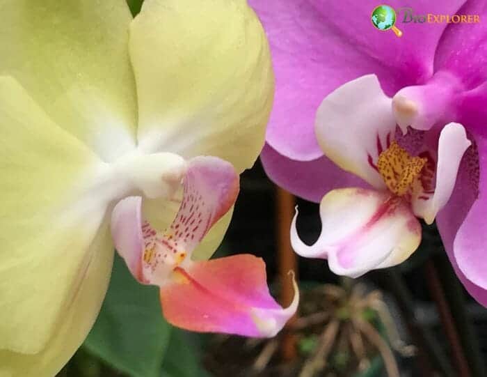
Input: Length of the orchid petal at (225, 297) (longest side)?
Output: 2.0 centimetres.
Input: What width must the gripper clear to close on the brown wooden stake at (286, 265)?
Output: 0.6 centimetres.
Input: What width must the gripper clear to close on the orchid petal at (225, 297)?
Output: 1.1 centimetres.
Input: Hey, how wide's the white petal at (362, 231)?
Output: 1.3 centimetres.
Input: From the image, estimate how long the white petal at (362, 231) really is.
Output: 2.1 centimetres.
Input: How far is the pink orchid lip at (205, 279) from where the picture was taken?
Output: 17.0 centimetres.
